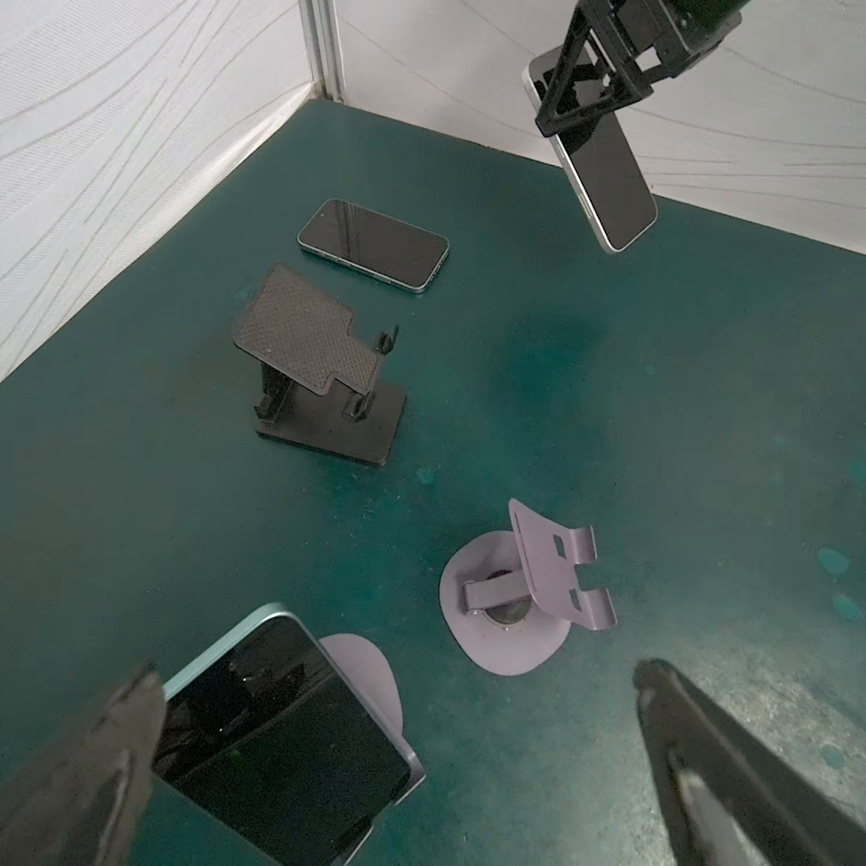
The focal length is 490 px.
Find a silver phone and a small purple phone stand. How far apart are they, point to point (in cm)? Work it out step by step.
Silver phone: pixel (279, 750), depth ≈ 20.5 cm
Small purple phone stand: pixel (515, 600), depth ≈ 30.0 cm
Gap in the image plane ≈ 12.5 cm
Depth gap = 30.0 − 20.5 = 9.5 cm
Straight-line distance = √(gap in the image plane² + depth gap²) = √(12.5² + 9.5²) = 15.7 cm
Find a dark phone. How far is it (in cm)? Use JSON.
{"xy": [361, 239], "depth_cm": 49.4}
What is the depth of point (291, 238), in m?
0.515
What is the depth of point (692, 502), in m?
0.352
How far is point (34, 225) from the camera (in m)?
0.431
